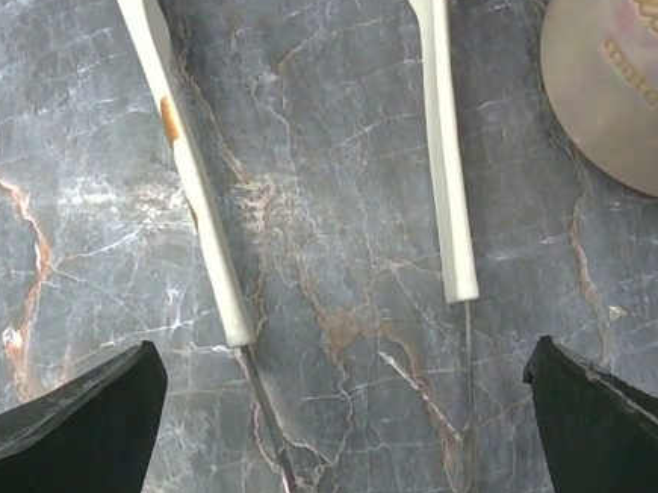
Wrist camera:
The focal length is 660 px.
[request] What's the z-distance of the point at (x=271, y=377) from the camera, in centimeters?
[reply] It's 18.1 cm away.
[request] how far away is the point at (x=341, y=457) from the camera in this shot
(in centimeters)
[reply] I'd say 17.5 cm.
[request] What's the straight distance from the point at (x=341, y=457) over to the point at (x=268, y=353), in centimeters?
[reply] Close to 3.5 cm.
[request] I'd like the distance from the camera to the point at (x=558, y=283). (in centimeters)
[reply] 18.1 cm or so.
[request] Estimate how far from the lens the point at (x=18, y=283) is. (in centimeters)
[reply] It's roughly 19.0 cm from the lens.
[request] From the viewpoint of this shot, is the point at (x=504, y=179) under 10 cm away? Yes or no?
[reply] no
